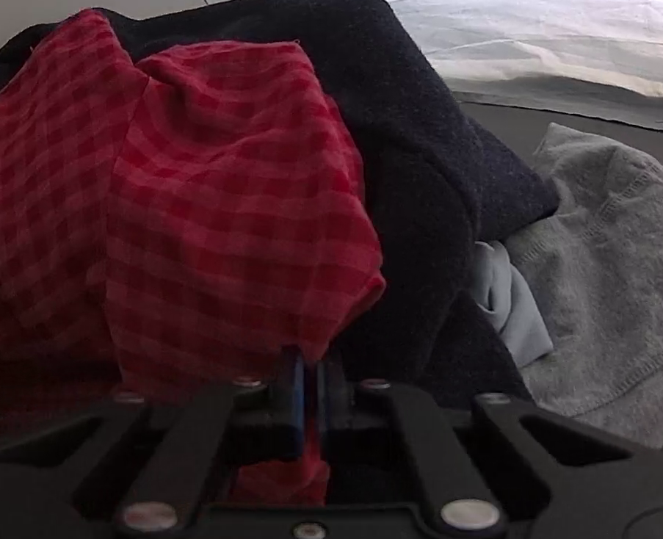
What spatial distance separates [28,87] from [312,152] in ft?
0.538

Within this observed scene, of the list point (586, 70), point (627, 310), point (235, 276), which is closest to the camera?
point (235, 276)

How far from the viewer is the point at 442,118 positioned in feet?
0.702

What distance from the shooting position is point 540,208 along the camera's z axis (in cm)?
25.9

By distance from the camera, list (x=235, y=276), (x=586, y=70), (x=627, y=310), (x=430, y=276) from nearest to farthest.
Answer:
(x=235, y=276) < (x=430, y=276) < (x=627, y=310) < (x=586, y=70)

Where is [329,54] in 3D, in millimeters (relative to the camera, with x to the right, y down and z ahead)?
(-1, -99, 240)

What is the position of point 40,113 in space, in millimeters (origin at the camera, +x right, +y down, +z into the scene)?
(-131, -69, 215)

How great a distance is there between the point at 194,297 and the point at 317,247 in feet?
0.139

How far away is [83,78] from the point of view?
21.3 centimetres

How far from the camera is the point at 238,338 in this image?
0.526 ft

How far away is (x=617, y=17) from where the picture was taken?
32.8 cm

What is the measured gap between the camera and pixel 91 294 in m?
0.192

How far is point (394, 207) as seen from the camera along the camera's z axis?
19.5 centimetres

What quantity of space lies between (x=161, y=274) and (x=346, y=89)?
0.379ft

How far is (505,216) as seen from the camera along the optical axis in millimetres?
247

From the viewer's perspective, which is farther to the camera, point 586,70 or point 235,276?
point 586,70

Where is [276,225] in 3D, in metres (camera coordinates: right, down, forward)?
(-0.017, -0.013, 0.166)

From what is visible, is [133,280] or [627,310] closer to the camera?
[133,280]

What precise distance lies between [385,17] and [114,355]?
197mm

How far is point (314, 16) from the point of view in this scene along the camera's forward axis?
9.95 inches

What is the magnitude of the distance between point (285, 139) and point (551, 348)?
14.4 cm

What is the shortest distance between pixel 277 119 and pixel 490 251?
0.097m
